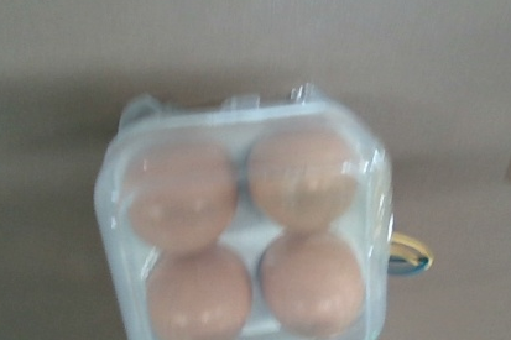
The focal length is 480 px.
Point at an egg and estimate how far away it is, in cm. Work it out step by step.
Position in the image: (311, 278)
Opposite edges: (262, 290), (363, 280)
Apparent size = √((363 - 262)² + (290 - 280)²) = 101 px
Physical size ≈ 4.0 cm
Distance = focal length · physical size / apparent size = 480 · 4.0 / 101 = 19.0 cm
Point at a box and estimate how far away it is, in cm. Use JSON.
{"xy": [114, 229], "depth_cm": 18.3}
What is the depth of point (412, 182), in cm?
23.5
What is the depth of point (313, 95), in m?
0.21
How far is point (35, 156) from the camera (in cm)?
20.3
